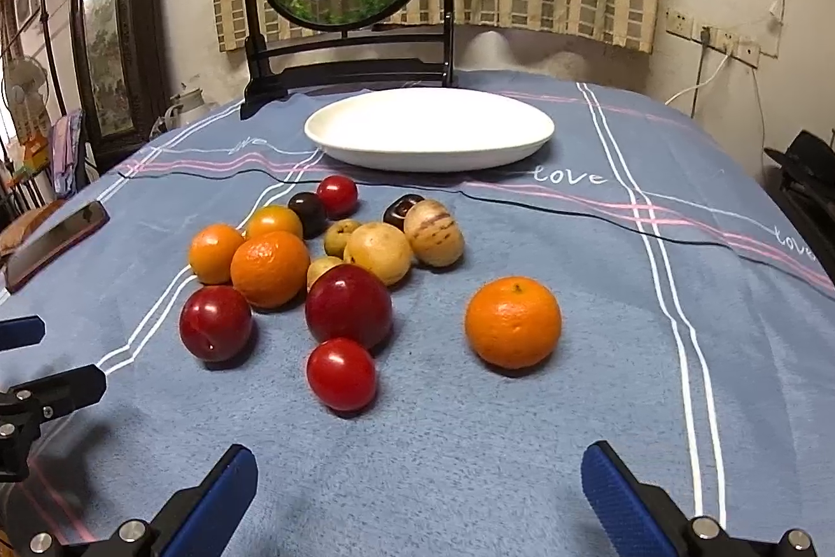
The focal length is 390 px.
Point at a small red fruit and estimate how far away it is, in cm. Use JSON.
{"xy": [215, 323], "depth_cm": 16.6}
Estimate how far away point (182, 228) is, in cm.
28.7
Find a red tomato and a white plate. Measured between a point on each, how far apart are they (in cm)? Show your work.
Red tomato: at (338, 368), depth ~ 15.2 cm
White plate: at (420, 127), depth ~ 39.9 cm
Gap across the image ~ 25.0 cm
Depth gap = 39.9 - 15.2 = 24.7 cm
Total distance = sqrt(gap across the image**2 + depth gap**2) = sqrt(25.0**2 + 24.7**2) = 35.1 cm
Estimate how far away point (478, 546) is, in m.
0.123
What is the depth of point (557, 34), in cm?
85.9
